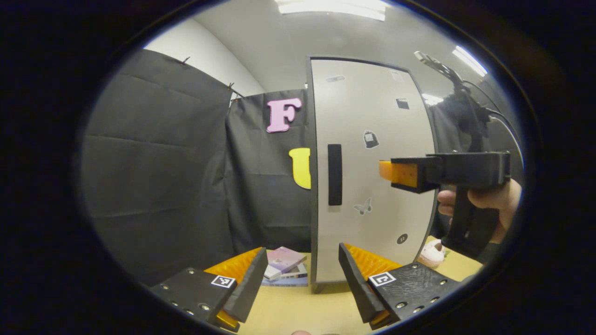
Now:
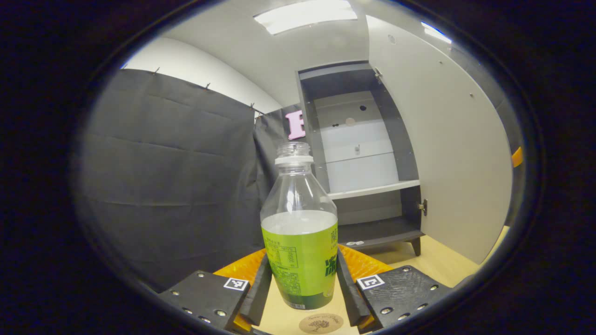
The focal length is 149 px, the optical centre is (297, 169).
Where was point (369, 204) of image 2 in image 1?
hidden
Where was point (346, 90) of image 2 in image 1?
hidden
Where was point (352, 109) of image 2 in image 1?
hidden
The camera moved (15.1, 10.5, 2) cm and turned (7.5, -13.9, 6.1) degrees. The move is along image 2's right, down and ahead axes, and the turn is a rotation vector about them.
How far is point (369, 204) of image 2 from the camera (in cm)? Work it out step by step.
Same point in image 1: hidden, so can't triangulate
Depth ≈ 65.8 cm
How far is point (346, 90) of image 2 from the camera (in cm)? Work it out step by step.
Same point in image 1: hidden, so can't triangulate
Depth ≈ 76.6 cm
